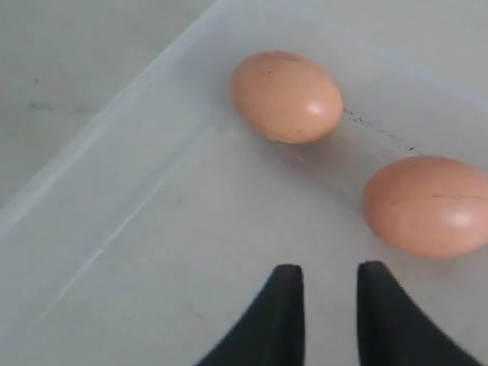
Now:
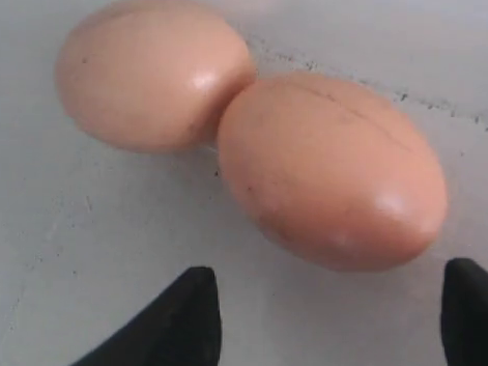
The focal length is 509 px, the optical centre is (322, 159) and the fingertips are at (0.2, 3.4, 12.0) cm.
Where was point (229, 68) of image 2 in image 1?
[335, 114]
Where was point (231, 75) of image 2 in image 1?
[335, 118]
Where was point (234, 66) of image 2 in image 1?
[337, 114]
